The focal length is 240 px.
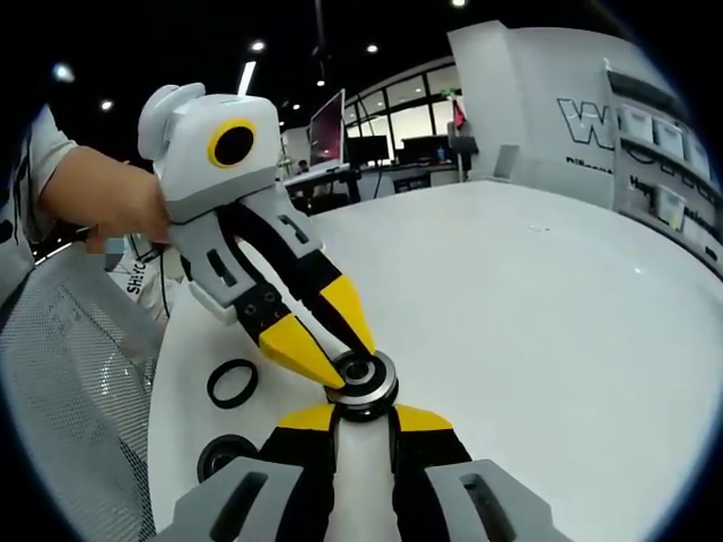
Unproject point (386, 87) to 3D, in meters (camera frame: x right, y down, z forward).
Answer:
(0.409, -3.584, 3.145)

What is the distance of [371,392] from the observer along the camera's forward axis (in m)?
0.116

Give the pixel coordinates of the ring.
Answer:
(232,383)

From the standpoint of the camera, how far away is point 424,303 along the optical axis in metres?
0.208

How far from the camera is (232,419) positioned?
0.405ft

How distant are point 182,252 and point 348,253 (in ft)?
0.802

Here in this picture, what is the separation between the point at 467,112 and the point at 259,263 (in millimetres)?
2643

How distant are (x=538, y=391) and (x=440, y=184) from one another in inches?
97.33

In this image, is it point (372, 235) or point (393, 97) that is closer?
point (372, 235)

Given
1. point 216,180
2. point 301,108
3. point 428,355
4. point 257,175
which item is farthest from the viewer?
point 301,108

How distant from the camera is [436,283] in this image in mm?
232

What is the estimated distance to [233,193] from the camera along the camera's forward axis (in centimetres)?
12.2

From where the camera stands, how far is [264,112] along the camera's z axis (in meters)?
0.094

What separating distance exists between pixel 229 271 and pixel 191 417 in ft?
0.386

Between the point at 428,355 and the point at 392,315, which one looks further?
the point at 392,315

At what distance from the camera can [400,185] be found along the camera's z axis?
2.041 m

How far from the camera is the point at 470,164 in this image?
84.50 inches

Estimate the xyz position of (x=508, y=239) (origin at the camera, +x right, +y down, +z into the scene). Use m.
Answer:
(0.218, -0.073, 0.309)
